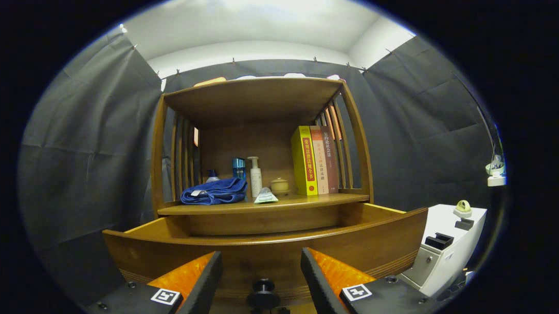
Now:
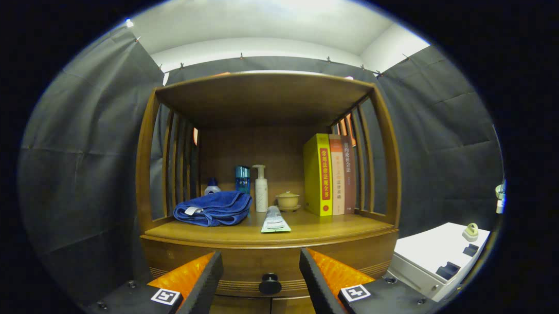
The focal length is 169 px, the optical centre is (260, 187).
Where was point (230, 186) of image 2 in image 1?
[228, 176]
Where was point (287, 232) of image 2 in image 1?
[276, 202]
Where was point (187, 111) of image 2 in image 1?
[189, 114]
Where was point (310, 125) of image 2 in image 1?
[296, 120]
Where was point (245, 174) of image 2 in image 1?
[241, 165]
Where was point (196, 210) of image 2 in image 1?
[200, 192]
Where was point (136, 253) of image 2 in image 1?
hidden
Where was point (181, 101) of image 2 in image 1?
[184, 105]
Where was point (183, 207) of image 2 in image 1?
[189, 191]
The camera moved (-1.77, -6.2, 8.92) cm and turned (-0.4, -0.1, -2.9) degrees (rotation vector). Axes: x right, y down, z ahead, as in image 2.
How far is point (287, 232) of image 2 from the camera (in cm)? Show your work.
Same point in image 1: (276, 202)
Lens distortion: too large to triangulate
Depth ≈ 33.8 cm
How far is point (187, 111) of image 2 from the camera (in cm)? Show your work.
Same point in image 1: (189, 114)
Lens distortion: too large to triangulate
Depth ≈ 45.2 cm
